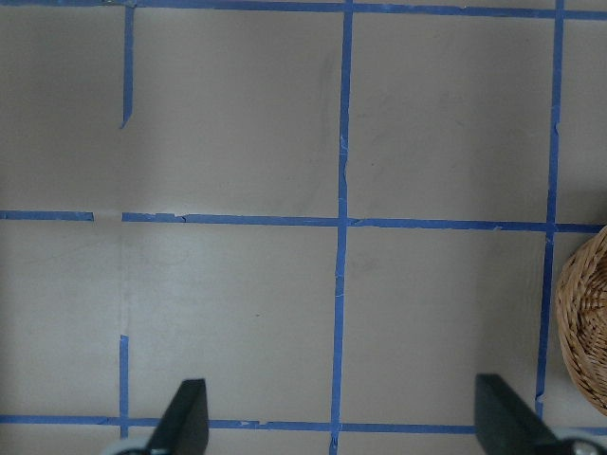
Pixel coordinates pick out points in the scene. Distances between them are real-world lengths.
Straight-line distance, pixel (411, 174) to pixel (287, 43): 202mm.
Straight-line distance, pixel (52, 124) to pixel (365, 225): 371mm.
Straight-line distance, pixel (131, 411) to pixel (503, 342): 440mm.
The depth of pixel (365, 225) is 504mm.
In this image, the depth of pixel (287, 43) is roughly 492mm.
In camera coordinates, pixel (411, 174) has a depth of 501mm.
Seen from the camera, pixel (312, 154) lies at a depth of 499mm.
The camera is separated from pixel (52, 124) by 495mm.
